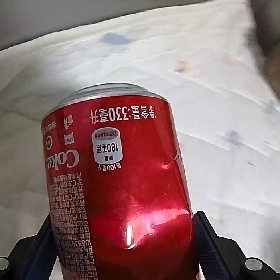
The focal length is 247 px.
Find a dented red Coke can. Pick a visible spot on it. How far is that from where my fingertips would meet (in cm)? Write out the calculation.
Where the fingertips would meet: at (127, 216), depth ~ 13.1 cm
Dented red Coke can: at (121, 210), depth ~ 8.5 cm
Forward = object depth - fingertip depth = 8.5 - 13.1 = -4.6 cm
Right of the fingertips ~ -0.2 cm
Down from the fingertips ~ -1.5 cm
Straight-line distance = sqrt(forward**2 + right**2 + down**2) = sqrt((-4.6)**2 + (-0.2)**2 + (-1.5)**2) = 4.8 cm
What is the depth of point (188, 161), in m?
0.225
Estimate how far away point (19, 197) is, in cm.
16.1
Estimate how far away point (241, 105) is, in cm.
29.0
